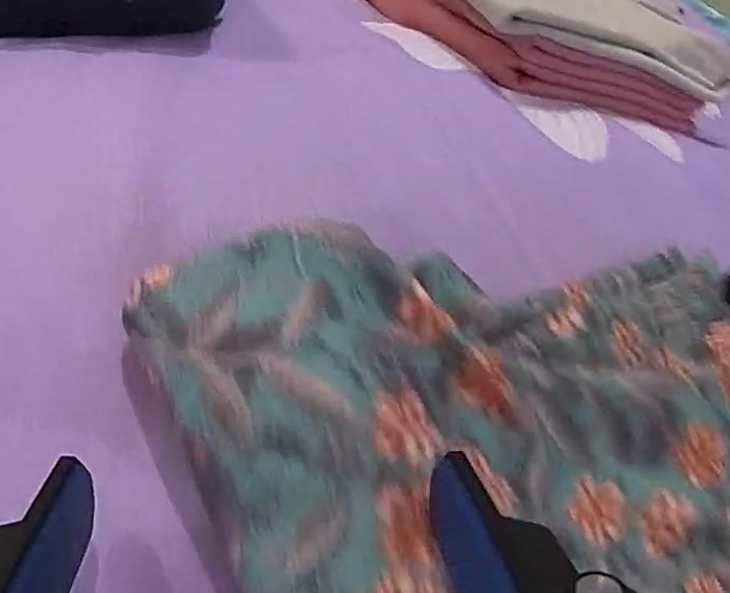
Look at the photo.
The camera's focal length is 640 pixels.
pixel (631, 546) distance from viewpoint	6.0 in
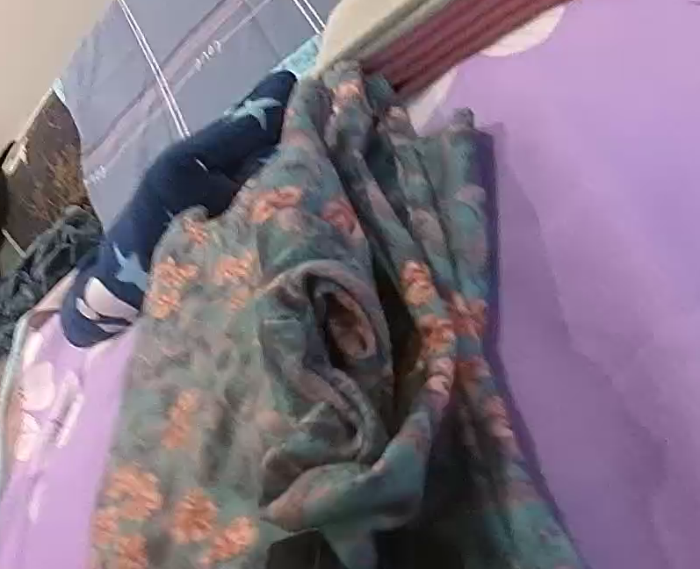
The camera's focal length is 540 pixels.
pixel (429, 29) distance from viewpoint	10.4 in
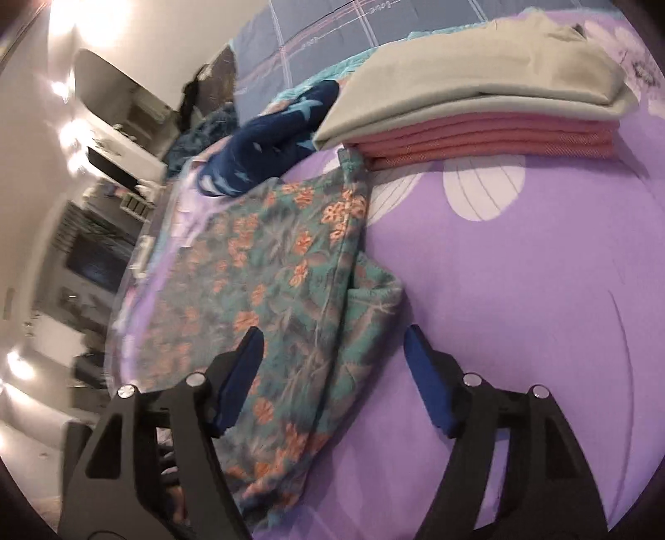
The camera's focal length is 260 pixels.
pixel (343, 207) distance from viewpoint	6.1 in
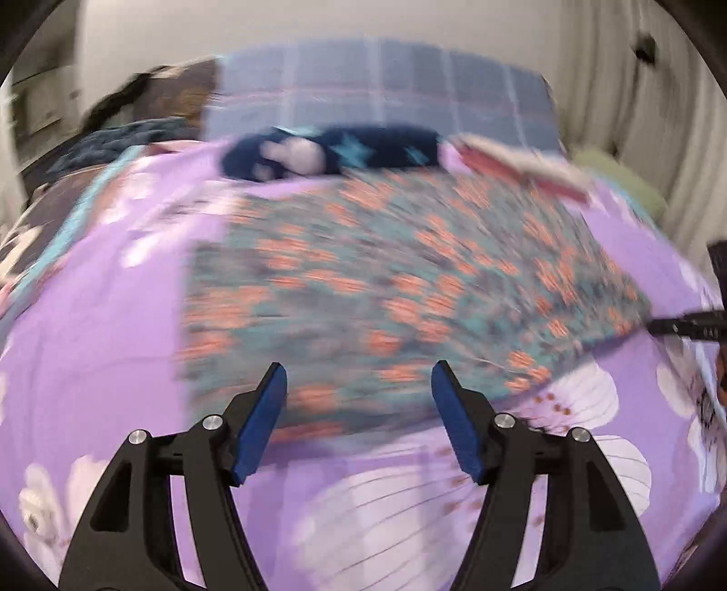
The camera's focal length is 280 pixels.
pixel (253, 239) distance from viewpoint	9.1 in
